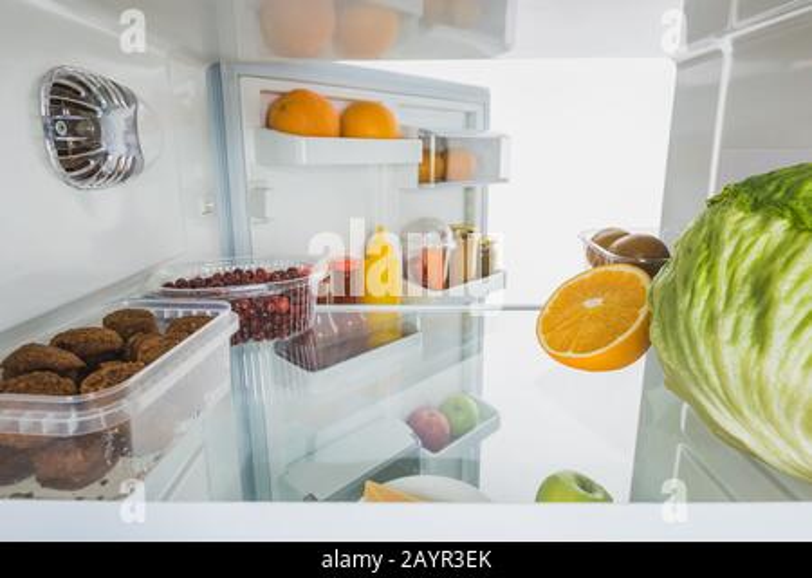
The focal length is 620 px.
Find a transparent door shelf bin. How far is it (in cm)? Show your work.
Pixel: (331, 150)
Edge pixels: (255, 149), (419, 152)
Span in the image = √((419 - 255)² + (152 - 149)²) = 164 px
True span ≈ 17.6 cm
Distance from the camera = focal length × true span / span in the image = 620 × 17.6 / 164 = 66.5 cm
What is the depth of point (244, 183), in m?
0.69
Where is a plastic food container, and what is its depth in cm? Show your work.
Pixel: (255, 293)
Edge pixels: (156, 279), (314, 302)
Span in the image = √((314 - 156)² + (302 - 279)²) = 160 px
True span ≈ 15.1 cm
Distance from the camera = focal length × true span / span in the image = 620 × 15.1 / 160 = 58.5 cm
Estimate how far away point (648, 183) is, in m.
0.77
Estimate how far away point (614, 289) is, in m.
0.50
